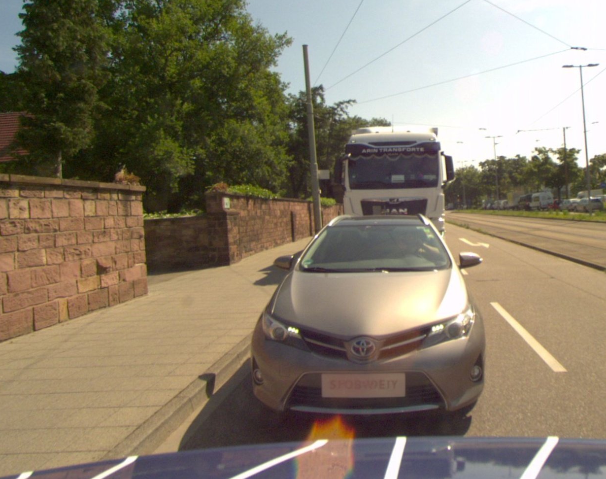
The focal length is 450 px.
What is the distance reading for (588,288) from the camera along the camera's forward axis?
25.3 feet

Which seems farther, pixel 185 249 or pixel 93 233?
pixel 185 249

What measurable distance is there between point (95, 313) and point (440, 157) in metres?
7.50

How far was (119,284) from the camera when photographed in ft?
27.2

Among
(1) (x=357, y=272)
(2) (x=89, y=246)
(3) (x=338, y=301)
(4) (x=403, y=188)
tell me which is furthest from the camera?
(4) (x=403, y=188)

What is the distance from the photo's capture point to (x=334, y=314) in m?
3.27

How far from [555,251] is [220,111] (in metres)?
29.3

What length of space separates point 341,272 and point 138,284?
4840mm

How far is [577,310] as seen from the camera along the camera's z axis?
6165 mm

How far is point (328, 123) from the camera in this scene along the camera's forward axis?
126ft

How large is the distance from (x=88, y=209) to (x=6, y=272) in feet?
5.44

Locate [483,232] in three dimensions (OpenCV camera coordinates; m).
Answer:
(9.95, -0.36, 22.96)

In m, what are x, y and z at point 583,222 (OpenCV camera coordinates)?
(16.78, -0.91, 23.84)

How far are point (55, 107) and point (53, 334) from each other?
11.0 metres

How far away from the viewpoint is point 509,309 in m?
6.65

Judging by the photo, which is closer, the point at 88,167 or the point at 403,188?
the point at 403,188

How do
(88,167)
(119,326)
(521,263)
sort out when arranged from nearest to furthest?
(119,326)
(521,263)
(88,167)

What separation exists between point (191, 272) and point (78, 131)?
20.2ft

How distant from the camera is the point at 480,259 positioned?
1271cm

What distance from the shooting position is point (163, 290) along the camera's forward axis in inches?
424

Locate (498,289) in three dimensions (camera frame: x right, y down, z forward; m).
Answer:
(3.84, 0.98, 8.20)

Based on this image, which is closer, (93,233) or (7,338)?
(7,338)

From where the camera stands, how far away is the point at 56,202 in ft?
23.0
